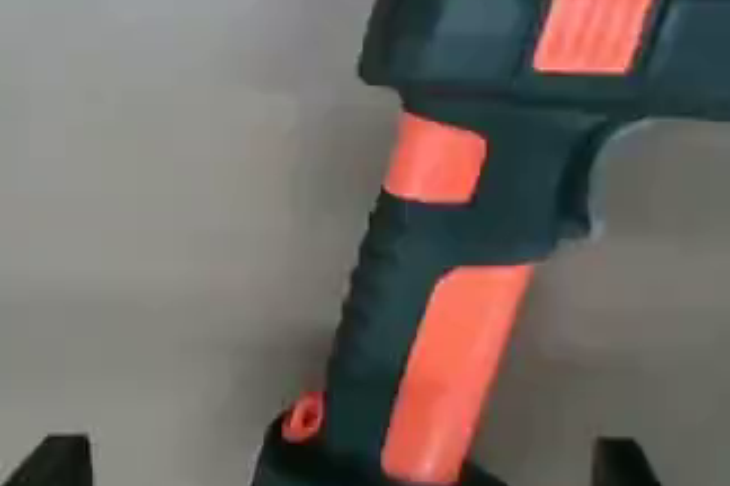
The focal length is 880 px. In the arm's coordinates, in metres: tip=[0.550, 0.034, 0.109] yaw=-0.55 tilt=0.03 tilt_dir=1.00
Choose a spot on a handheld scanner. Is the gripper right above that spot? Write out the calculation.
Handheld scanner: at (478, 273)
Spot straight below the gripper: (365, 342)
Offset right in the picture ~ 0.028 m
Offset up in the picture ~ 0.019 m
Picture right, in the arm's axes = (cos(yaw), sin(yaw)) = (cos(-0.55), sin(-0.55)) = (0.853, -0.523)
Picture up, in the arm's axes = (-sin(yaw), cos(yaw)) = (0.523, 0.853)
Move = offset right * picture right + offset up * picture up = 0.028 * (0.853, -0.523) + 0.019 * (0.523, 0.853) = (0.034, 0.002) m
Target = tip + move = (0.550, 0.034) + (0.034, 0.002) = (0.584, 0.036) m
Distance to move = sqrt(0.034**2 + 0.002**2) = 0.034 m
Lined up (within 0.02 m)? 0.034 >= 0.02, so no
